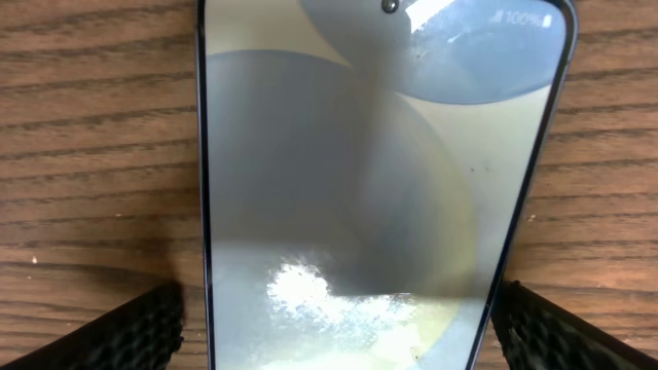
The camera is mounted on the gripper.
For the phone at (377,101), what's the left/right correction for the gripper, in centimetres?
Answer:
right by 1.1 centimetres
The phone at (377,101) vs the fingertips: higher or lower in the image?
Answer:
higher
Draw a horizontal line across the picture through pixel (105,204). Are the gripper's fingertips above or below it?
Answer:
below
